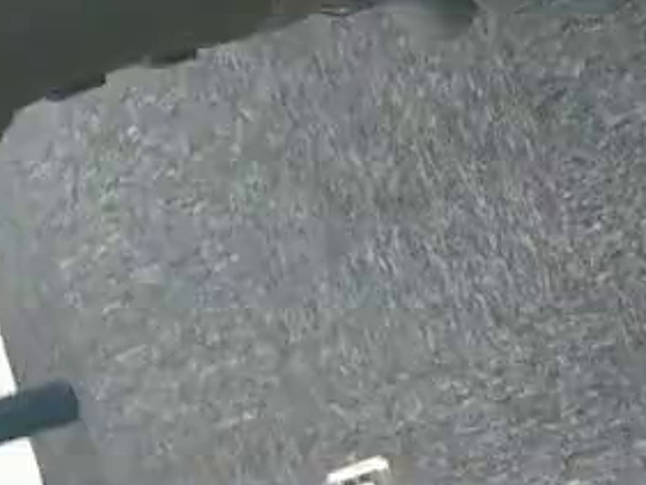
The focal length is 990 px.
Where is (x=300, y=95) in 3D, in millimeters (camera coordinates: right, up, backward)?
(-12, 96, -678)

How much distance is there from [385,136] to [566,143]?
132mm

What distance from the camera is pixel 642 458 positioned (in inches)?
21.28

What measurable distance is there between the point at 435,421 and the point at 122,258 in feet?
1.032

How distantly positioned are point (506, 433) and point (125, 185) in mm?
373

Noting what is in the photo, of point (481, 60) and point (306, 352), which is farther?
point (306, 352)

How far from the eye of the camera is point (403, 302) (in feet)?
2.139

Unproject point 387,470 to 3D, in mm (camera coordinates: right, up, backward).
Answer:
(45, -155, -687)

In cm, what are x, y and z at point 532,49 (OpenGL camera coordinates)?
(11.6, 10.9, -54.8)

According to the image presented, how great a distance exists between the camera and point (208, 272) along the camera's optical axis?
780mm

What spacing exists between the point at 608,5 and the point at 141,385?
519 mm

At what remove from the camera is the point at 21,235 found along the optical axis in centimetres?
94.6

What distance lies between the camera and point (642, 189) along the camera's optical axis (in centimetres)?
51.5

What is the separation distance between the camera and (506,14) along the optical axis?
555 mm

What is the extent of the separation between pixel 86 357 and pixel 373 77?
41.2 centimetres

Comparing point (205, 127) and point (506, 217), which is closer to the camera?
point (506, 217)

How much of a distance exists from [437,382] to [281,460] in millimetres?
172

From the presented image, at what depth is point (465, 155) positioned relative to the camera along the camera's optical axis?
59.4 cm

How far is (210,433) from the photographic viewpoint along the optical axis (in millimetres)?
817

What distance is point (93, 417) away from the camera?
925mm
